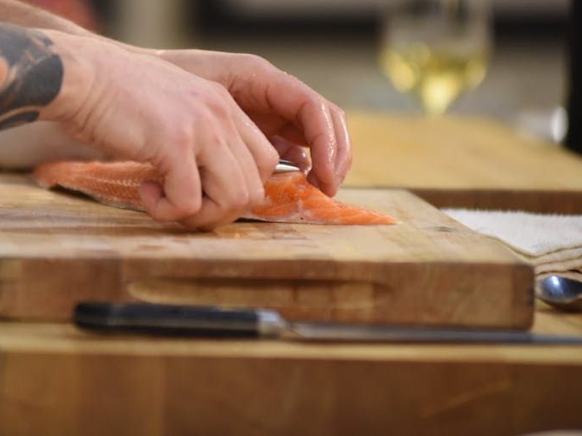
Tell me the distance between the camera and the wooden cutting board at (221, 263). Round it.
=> That's 1.2 meters.
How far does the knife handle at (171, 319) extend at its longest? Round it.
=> Somewhere around 0.1 meters.
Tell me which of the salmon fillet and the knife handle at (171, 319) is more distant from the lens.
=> Farther: the salmon fillet
